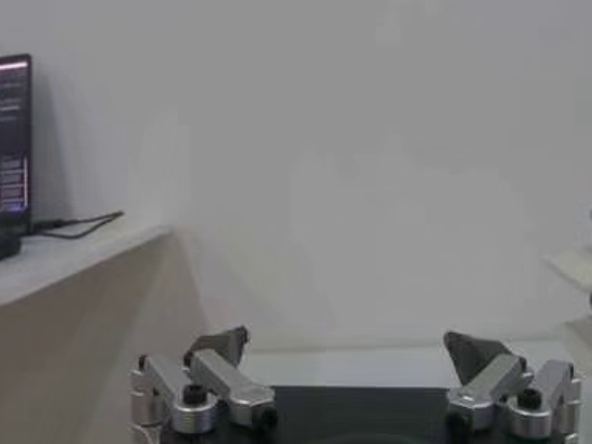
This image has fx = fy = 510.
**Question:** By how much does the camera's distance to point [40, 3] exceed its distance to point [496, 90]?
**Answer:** roughly 9.7 centimeters

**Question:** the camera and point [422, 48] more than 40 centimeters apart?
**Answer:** yes

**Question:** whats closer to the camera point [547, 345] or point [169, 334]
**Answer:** point [547, 345]

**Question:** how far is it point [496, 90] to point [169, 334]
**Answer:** roughly 57.0 centimeters

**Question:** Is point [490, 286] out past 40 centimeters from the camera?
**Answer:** yes

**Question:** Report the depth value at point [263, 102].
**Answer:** roughly 68.0 centimeters

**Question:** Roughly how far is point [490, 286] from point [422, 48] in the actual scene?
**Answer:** roughly 32.4 centimeters

